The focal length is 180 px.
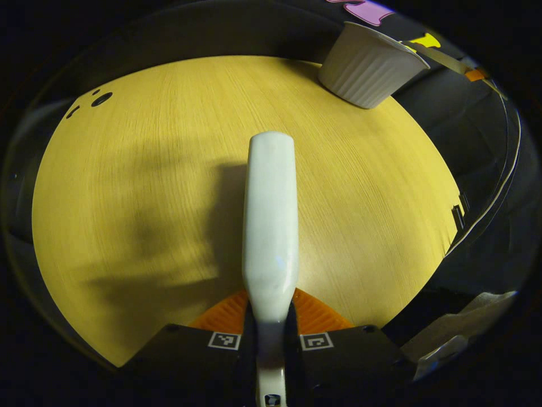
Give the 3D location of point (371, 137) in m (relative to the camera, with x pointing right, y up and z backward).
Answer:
(0.199, 0.150, -0.297)

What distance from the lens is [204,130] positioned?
8.26 inches

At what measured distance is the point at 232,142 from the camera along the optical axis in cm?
21.5

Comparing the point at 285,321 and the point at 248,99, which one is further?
the point at 248,99

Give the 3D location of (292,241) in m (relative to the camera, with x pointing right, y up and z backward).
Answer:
(0.013, -0.026, -0.106)

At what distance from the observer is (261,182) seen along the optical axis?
4.58 inches

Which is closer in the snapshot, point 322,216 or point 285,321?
point 285,321

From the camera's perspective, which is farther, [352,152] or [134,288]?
[352,152]

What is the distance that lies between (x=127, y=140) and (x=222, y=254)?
0.21m

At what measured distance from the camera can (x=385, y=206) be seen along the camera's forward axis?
254mm

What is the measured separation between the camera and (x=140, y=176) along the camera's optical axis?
0.560 ft

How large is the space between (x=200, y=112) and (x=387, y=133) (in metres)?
0.38

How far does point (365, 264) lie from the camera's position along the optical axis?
0.21m

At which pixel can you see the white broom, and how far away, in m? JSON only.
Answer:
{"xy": [269, 214], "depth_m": 0.109}

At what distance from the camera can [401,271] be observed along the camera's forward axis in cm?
22.7

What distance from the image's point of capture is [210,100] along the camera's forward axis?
0.23 metres

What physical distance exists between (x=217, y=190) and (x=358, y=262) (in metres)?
0.21

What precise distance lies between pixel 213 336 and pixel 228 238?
0.399ft
